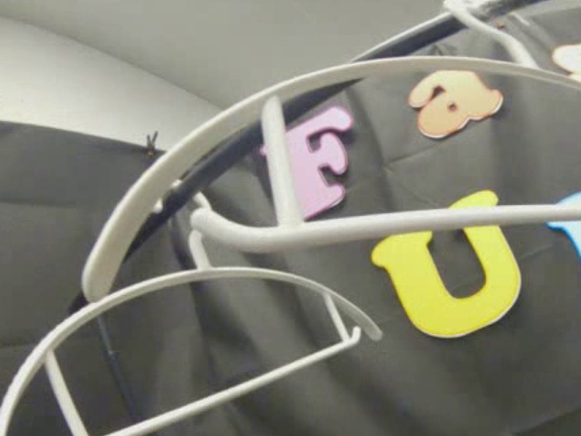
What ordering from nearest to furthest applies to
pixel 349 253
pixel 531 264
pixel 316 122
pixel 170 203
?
pixel 170 203
pixel 531 264
pixel 349 253
pixel 316 122

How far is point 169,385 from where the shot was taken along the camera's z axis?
96.1 cm

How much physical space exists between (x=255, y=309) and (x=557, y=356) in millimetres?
730

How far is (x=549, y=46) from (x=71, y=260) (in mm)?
1378

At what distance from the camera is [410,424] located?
29.99 inches

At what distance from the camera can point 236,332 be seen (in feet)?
3.61

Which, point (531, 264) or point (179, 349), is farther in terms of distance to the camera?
point (179, 349)

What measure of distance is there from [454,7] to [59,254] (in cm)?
104.7

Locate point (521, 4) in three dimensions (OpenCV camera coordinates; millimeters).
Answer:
(137, -181, 240)

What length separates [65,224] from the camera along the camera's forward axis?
1.08 m

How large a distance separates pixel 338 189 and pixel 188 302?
547 millimetres

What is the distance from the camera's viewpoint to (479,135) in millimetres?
972

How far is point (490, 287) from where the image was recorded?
2.573ft

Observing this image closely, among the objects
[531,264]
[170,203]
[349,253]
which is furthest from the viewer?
[349,253]

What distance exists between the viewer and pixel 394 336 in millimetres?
866

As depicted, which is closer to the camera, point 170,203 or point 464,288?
point 170,203

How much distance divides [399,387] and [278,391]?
1.041 feet

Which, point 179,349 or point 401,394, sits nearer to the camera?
point 401,394

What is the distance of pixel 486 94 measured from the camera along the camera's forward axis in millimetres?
1015

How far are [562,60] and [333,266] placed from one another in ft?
2.82

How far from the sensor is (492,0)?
246 mm

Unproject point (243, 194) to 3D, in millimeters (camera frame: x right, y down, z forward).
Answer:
(-145, -83, 1335)

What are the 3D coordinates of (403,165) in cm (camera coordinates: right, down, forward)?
(27.4, -15.6, 106.2)
